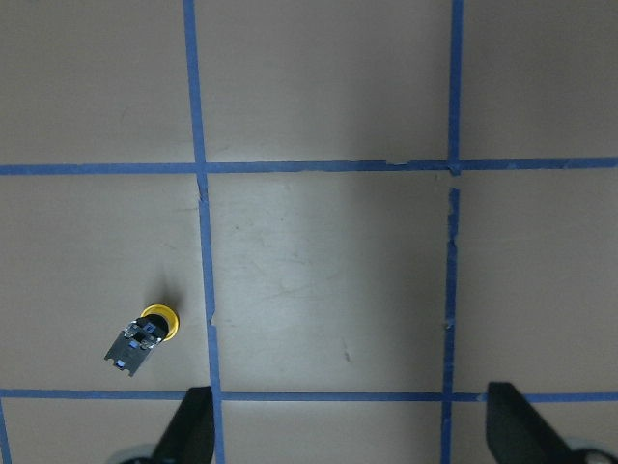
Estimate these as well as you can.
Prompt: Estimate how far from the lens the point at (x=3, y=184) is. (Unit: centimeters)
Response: ~44.1cm

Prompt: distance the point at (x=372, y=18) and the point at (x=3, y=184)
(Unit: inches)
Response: ~15.3in

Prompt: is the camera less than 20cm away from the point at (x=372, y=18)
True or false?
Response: False

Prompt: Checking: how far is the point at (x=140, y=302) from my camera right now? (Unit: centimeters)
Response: ~46.0cm

